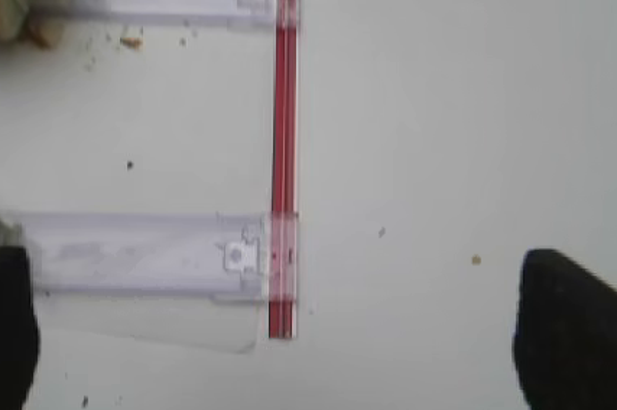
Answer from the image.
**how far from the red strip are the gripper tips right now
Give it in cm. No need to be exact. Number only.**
22

